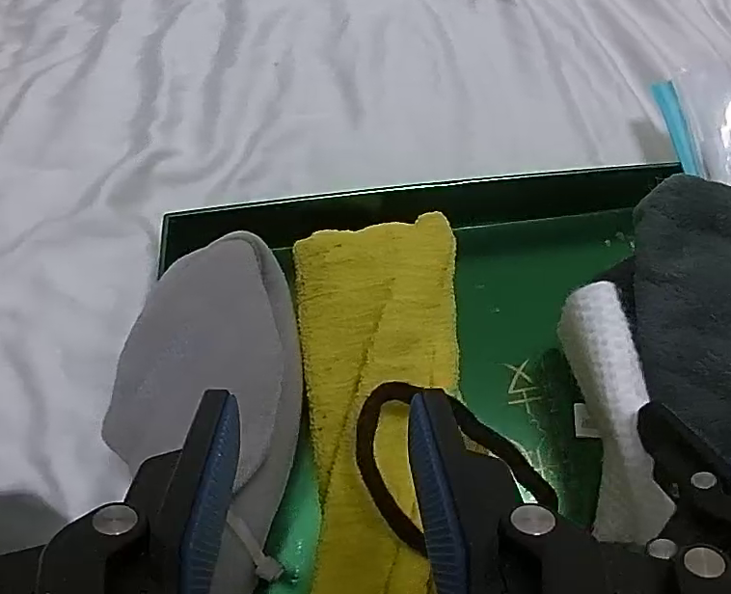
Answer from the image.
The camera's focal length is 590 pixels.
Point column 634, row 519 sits 0.166m from the camera.
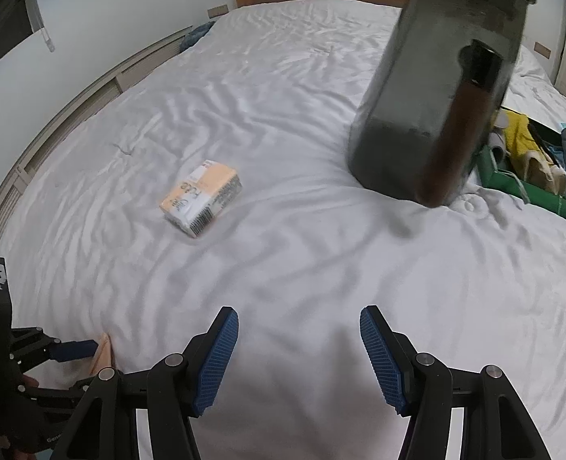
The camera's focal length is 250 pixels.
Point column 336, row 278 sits 0.185m from the camera.
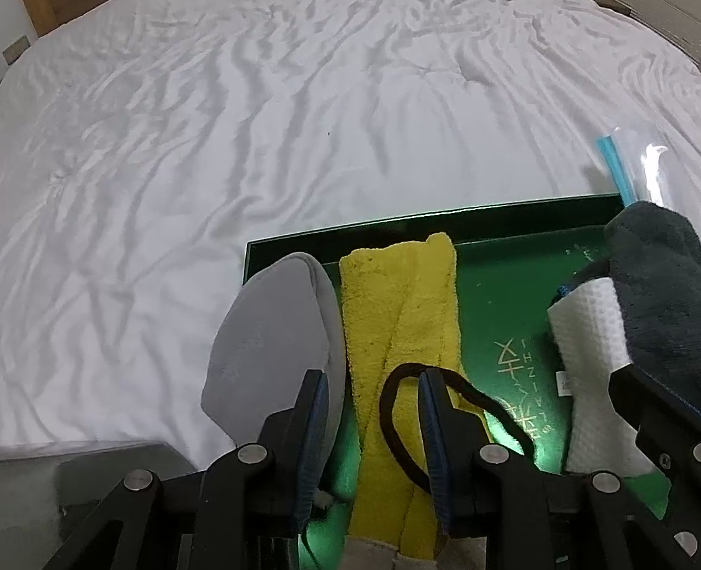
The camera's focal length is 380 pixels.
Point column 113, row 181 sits 0.318m from the camera.
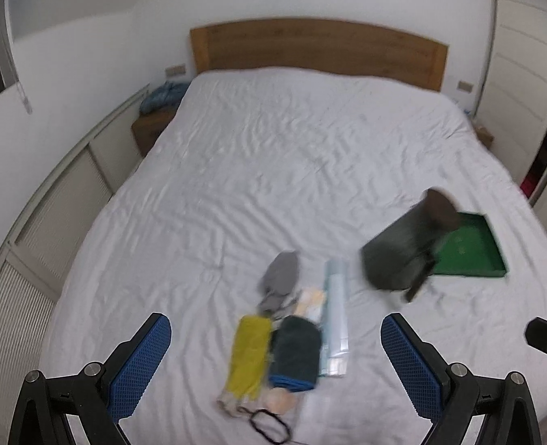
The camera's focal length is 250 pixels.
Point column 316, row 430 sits 0.309m from the camera.
